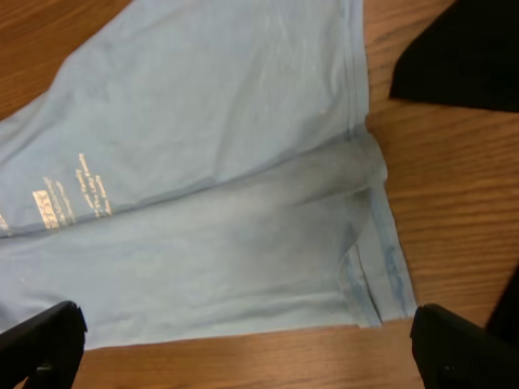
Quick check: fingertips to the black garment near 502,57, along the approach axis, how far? Around 17.1 cm forward.
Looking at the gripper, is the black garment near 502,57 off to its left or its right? Right.
